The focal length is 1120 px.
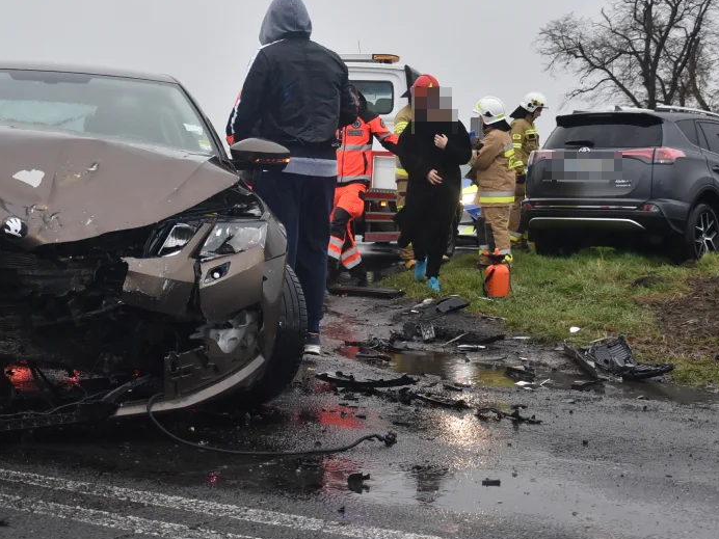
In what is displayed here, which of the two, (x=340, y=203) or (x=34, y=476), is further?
(x=340, y=203)

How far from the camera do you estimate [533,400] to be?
5707 millimetres

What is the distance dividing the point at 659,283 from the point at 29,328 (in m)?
7.32

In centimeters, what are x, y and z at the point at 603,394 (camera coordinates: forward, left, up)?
(599, -128, -66)

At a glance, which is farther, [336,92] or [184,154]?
[336,92]

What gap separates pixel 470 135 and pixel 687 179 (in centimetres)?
261

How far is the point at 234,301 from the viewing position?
4.25 metres

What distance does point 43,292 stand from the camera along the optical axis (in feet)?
13.1

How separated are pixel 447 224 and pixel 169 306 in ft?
21.1

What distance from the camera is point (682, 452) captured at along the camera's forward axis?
182 inches

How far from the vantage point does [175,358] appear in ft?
13.9

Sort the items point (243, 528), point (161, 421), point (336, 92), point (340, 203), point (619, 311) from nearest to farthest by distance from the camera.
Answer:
point (243, 528), point (161, 421), point (336, 92), point (619, 311), point (340, 203)

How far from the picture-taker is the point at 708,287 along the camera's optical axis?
10.0 meters

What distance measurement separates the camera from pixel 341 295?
33.5ft

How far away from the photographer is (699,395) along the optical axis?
603 centimetres

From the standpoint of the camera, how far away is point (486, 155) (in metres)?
11.0

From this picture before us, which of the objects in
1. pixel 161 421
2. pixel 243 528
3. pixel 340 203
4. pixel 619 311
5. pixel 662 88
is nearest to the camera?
pixel 243 528

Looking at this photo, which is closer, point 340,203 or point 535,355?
point 535,355

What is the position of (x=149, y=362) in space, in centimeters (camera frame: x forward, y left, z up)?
(433, 82, -37)

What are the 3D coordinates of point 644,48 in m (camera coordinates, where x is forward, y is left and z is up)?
(58.17, -14.60, 11.37)

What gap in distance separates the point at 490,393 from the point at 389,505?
2272 millimetres

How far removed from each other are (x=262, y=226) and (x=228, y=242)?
0.24m

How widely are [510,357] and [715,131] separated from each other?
6740mm
